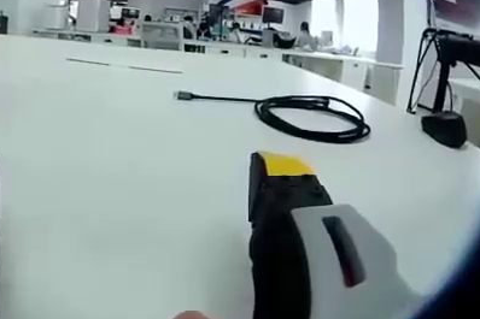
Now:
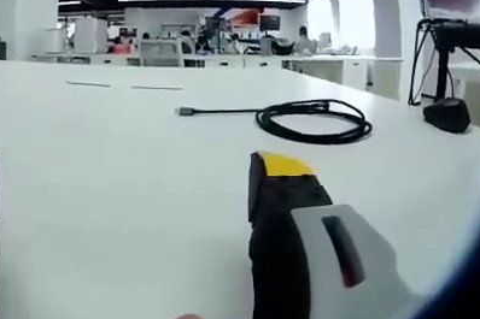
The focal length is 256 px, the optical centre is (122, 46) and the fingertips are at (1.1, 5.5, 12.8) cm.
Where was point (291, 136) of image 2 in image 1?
[290, 130]
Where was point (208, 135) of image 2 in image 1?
[206, 122]
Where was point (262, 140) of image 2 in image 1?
[260, 131]
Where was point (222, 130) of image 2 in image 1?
[220, 118]
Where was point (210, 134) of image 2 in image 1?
[209, 121]
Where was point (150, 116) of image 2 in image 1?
[149, 98]
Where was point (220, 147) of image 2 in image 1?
[218, 135]
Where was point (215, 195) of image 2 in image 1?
[209, 184]
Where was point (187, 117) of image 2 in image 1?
[186, 101]
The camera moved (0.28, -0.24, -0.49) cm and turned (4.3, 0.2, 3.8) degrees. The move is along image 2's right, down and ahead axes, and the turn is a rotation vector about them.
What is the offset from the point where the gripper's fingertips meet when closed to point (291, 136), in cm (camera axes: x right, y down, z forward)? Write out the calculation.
Match in image 1: (290, 130)
Lens distortion: too large to triangulate
Estimated depth ~ 21.5 cm
Right of the camera ~ 17.9 cm
Down from the camera ~ 9.6 cm
From the fingertips = (right, down, depth) - fingertips = (17.9, 9.6, 21.5) - (1.1, 5.5, 12.8) = (16.8, 4.1, 8.7) cm
Between the fingers? no
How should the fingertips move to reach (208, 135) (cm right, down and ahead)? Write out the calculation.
Match in image 1: (206, 122)
Lens distortion: too large to triangulate
Estimated depth ~ 26.3 cm
Right of the camera ~ 9.5 cm
Down from the camera ~ 10.1 cm
From the fingertips = (right, down, depth) - fingertips = (9.5, 10.1, 26.3) - (1.1, 5.5, 12.8) = (8.4, 4.6, 13.5) cm
Between the fingers? no
